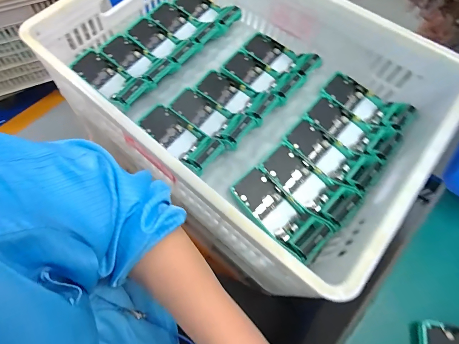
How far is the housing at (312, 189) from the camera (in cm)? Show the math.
Edges: (278, 147), (347, 216)
Physical size ≈ 17.2 cm
Apparent size = √((347 - 278)² + (216 - 147)²) = 98 px
Focal length ≈ 290 px
Depth = focal length × physical size / apparent size = 290 × 17.2 / 98 = 50.9 cm
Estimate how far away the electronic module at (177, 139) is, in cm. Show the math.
Edges: (148, 112), (212, 160)
Physical size ≈ 15.4 cm
Apparent size = √((212 - 148)² + (160 - 112)²) = 80 px
Depth = focal length × physical size / apparent size = 290 × 15.4 / 80 = 55.8 cm
